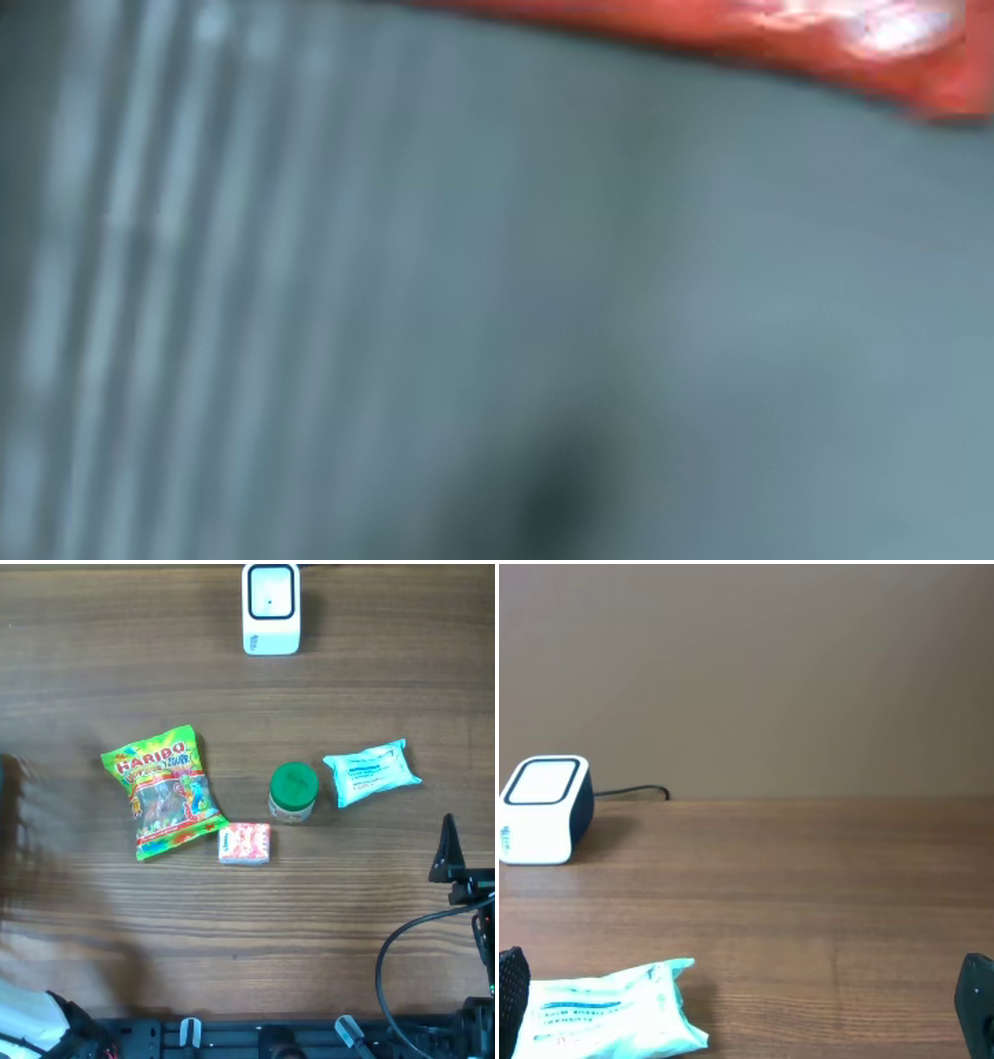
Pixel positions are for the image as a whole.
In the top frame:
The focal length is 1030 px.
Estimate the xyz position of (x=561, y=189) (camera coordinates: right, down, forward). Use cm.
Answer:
(1.3, -1.7, 19.5)

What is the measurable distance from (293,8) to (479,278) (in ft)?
0.205

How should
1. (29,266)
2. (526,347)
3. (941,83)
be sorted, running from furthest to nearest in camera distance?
(29,266), (526,347), (941,83)

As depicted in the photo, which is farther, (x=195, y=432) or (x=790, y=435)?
(x=195, y=432)

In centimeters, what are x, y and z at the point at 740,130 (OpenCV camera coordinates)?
(4.5, -2.7, 18.5)

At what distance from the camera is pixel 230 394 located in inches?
8.35

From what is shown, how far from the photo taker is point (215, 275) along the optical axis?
0.212 meters

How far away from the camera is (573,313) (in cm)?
19.4

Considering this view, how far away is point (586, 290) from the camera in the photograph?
0.193 meters

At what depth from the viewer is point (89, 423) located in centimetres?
21.7

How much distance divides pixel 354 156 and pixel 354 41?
21mm

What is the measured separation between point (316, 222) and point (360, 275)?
0.013 meters

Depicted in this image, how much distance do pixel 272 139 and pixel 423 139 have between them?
3.0cm

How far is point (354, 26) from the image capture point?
0.205 meters

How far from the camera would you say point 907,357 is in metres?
0.176

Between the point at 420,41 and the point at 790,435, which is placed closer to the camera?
the point at 790,435

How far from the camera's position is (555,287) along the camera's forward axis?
7.67 inches

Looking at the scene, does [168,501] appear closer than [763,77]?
No

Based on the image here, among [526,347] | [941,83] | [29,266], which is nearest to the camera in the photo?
[941,83]

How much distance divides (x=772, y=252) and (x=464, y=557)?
3.28 inches

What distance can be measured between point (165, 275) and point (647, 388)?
9.8 cm

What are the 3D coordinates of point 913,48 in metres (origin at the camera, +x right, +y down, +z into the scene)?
(0.072, -0.040, 0.171)

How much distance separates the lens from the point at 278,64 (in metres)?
0.209
